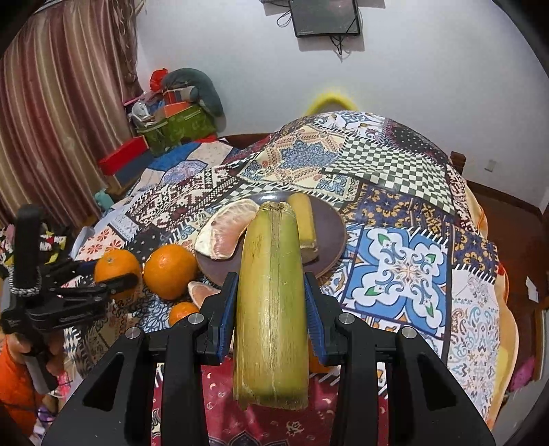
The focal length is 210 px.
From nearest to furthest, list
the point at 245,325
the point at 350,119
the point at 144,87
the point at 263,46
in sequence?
the point at 245,325
the point at 350,119
the point at 263,46
the point at 144,87

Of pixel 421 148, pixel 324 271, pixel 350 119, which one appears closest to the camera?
pixel 324 271

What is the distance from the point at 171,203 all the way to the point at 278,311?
363 mm

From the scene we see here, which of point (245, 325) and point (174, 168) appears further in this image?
point (174, 168)

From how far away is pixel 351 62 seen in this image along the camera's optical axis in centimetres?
92.7

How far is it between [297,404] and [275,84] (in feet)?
5.181

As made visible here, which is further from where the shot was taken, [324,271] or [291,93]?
[291,93]

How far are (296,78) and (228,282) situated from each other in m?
1.469

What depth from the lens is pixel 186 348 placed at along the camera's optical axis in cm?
6.0

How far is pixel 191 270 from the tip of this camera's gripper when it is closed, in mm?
128

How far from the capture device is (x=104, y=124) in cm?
119.0

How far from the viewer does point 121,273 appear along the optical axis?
7.49 inches

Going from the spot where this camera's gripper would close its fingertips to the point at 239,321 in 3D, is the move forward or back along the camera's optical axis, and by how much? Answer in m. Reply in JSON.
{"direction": "back", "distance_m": 0.040}

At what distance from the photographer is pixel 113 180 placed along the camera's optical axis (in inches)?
35.33

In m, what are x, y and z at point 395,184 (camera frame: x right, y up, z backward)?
(0.225, 0.077, -0.324)

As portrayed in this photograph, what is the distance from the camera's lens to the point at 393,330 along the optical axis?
154 mm

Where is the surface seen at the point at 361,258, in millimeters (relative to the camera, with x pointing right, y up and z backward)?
(108, -36, -227)

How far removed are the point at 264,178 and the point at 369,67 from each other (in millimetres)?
1168

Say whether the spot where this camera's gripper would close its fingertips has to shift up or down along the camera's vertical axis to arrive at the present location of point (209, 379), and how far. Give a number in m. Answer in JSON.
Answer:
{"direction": "down", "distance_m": 0.098}

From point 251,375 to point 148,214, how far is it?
1.343ft

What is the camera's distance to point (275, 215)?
4.78 inches

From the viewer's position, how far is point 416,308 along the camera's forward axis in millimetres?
165

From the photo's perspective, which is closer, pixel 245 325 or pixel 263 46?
pixel 245 325

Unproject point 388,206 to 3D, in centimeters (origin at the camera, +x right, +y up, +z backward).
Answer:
(19.6, 3.4, -30.5)

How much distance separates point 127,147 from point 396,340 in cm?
124.4

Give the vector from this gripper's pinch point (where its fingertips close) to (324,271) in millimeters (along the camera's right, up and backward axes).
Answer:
(55, -8, -77)

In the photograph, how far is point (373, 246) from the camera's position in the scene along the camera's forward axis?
0.232 meters
